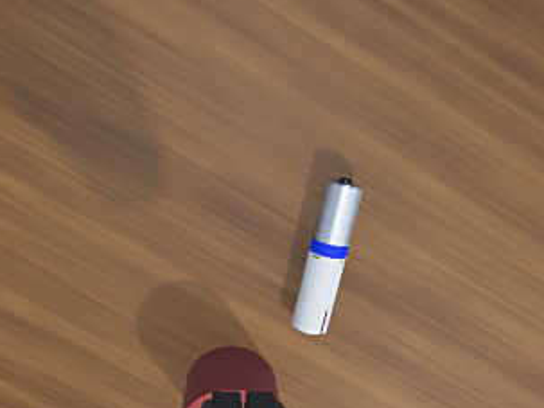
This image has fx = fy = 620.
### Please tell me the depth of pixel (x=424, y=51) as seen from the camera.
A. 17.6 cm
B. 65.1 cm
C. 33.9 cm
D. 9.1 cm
A. 17.6 cm

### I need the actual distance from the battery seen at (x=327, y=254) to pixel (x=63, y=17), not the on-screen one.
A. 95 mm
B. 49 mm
A. 95 mm

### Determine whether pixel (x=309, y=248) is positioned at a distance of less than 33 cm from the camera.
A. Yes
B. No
A. Yes

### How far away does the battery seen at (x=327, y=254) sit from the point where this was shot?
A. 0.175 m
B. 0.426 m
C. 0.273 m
A. 0.175 m

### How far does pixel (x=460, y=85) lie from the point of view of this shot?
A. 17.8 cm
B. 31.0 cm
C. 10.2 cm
A. 17.8 cm

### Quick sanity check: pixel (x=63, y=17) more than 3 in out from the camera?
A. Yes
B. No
A. Yes

